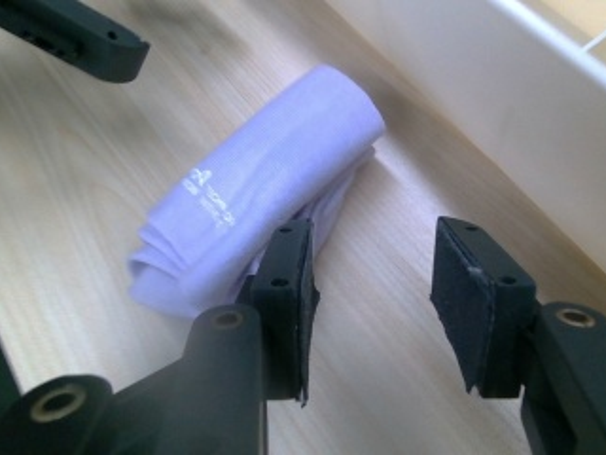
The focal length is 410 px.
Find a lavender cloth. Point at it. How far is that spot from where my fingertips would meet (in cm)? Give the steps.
Where the fingertips would meet: at (370, 251), depth ≈ 11.2 cm
Lavender cloth: at (273, 177), depth ≈ 13.3 cm
Ahead = object depth - fingertip depth = 13.3 - 11.2 = 2.1 cm
Right of the fingertips ≈ -3.0 cm
Down from the fingertips ≈ -2.3 cm
Total distance = √(ahead² + right² + down²) = √(2.1² + (-3.0)² + (-2.3)²) = 4.3 cm
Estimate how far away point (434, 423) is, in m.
0.132
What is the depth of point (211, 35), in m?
0.196
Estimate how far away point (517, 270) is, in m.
0.077
